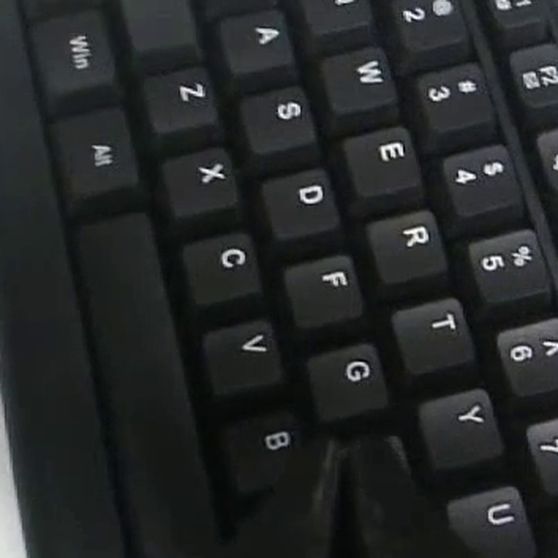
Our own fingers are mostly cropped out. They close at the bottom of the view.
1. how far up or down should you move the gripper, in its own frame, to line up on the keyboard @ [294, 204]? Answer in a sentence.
Shift 0.039 m up.
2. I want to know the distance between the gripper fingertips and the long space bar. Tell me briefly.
About 0.059 m straight-line.
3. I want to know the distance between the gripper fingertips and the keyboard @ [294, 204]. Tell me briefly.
About 0.071 m straight-line.
